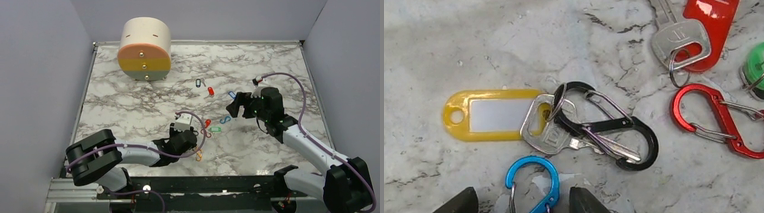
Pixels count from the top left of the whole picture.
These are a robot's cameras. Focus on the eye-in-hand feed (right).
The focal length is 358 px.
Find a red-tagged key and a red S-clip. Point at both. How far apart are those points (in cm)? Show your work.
Red-tagged key: at (706, 6), depth: about 16.2 cm
Red S-clip: at (726, 120), depth: about 15.4 cm
Difference in the image plane: about 5.4 cm
Depth difference = 16.2 - 15.4 = 0.8 cm
Total distance = sqrt(difference in the image plane^2 + depth difference^2) = sqrt(5.4^2 + 0.8^2) = 5.5 cm
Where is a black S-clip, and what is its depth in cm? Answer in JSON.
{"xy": [607, 124], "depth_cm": 15.0}
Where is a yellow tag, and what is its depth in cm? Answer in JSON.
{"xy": [485, 114], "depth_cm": 15.5}
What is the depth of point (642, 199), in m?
0.155
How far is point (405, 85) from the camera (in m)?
0.156
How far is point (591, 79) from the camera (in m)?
0.160
